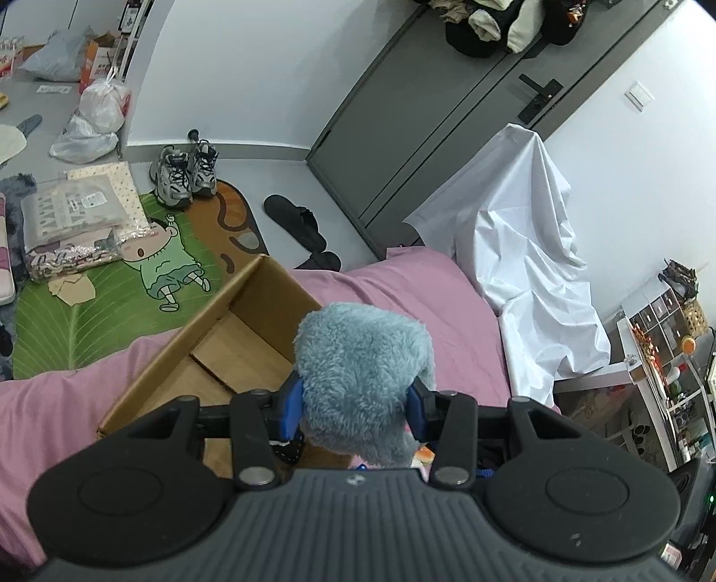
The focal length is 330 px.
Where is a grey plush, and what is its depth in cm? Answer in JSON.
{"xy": [359, 356], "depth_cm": 13.2}
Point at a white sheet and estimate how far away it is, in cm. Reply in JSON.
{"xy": [498, 217], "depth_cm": 64.4}
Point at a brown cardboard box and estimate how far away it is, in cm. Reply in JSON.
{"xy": [240, 342], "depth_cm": 30.2}
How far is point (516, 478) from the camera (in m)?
0.055
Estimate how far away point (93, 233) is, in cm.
63.0
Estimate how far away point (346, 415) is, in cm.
12.7
